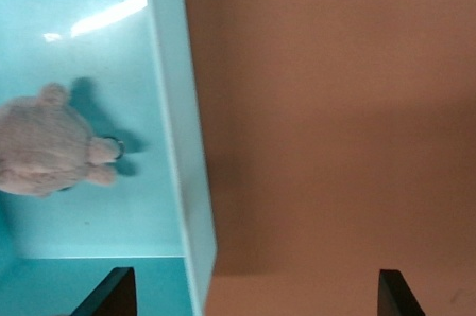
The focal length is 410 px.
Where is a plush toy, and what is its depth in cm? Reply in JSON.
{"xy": [37, 147], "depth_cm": 32.9}
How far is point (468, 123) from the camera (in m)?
0.364
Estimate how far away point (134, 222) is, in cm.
41.7
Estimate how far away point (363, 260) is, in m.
0.416
